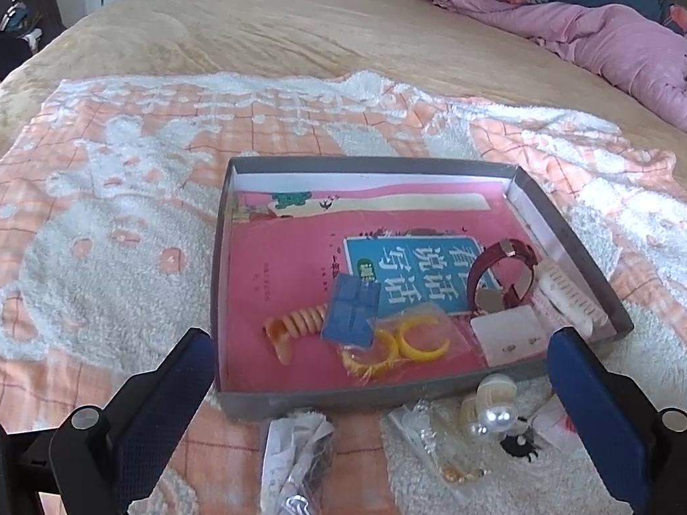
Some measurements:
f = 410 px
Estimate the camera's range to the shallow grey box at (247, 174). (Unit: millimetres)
Roughly 362 millimetres.
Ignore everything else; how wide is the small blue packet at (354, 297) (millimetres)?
Roughly 30 millimetres.
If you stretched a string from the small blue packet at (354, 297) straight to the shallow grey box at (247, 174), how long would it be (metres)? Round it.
Roughly 0.18 metres.
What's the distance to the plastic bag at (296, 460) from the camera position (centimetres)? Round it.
Roughly 18 centimetres.
